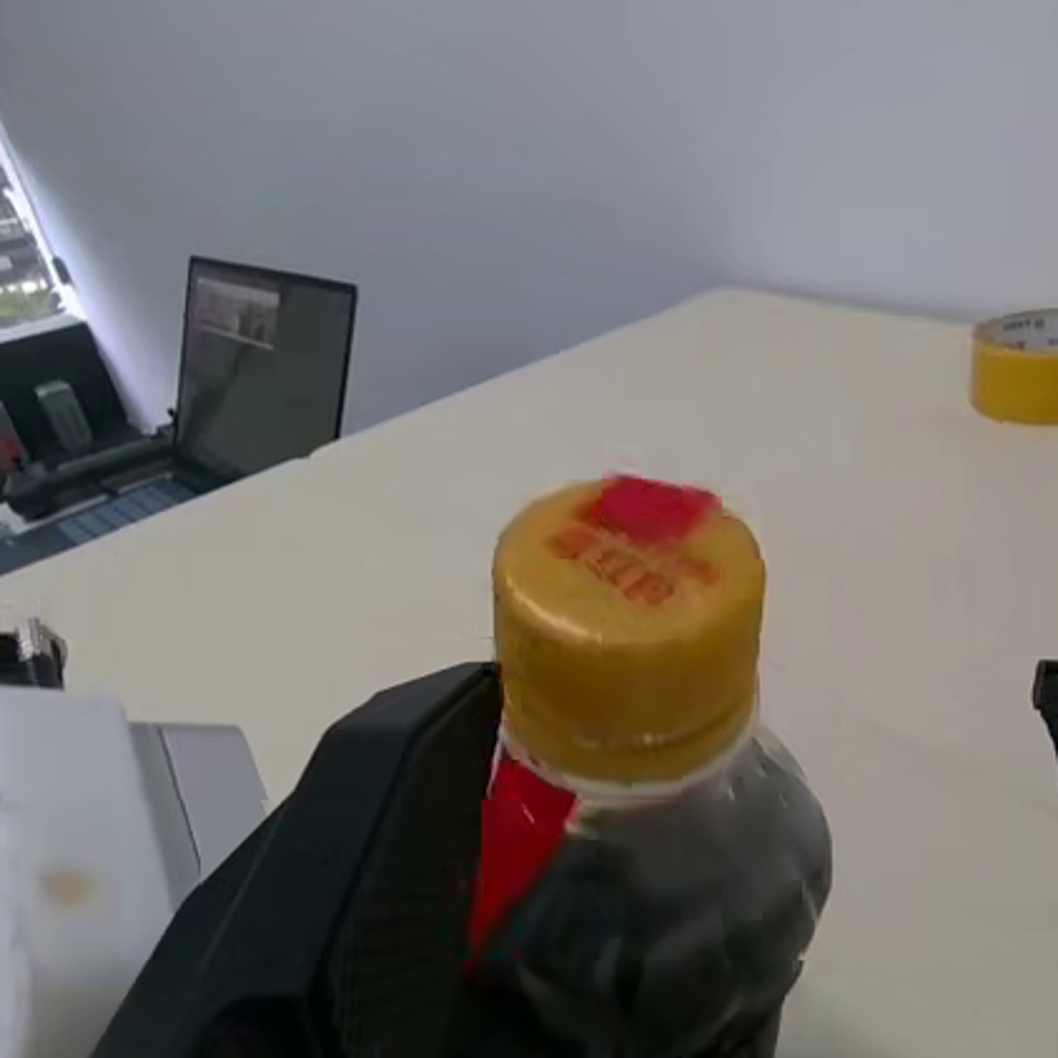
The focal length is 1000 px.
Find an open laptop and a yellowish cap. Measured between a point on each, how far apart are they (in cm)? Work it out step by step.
Open laptop: at (259, 362), depth ≈ 92.3 cm
Yellowish cap: at (628, 623), depth ≈ 9.2 cm
Gap across the image ≈ 44.0 cm
Depth gap = 92.3 − 9.2 = 83.1 cm
Total distance = √(gap across the image² + depth gap²) = √(44.0² + 83.1²) = 94.0 cm
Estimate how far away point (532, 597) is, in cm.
9.1
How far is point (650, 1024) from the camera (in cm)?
10.0
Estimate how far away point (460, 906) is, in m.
0.083
